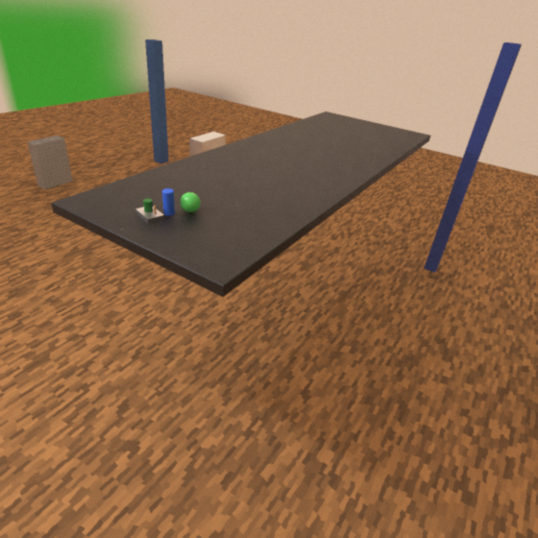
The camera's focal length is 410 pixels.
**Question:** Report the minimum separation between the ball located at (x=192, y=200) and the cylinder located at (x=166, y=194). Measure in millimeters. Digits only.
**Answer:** 16

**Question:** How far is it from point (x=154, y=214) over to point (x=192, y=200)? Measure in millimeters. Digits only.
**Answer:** 99

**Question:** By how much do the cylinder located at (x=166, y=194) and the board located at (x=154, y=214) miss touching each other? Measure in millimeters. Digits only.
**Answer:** 13

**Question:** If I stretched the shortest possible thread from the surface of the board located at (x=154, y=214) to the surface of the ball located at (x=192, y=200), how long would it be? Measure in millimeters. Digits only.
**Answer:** 54

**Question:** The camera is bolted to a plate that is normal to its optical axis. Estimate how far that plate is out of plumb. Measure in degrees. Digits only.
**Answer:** 34

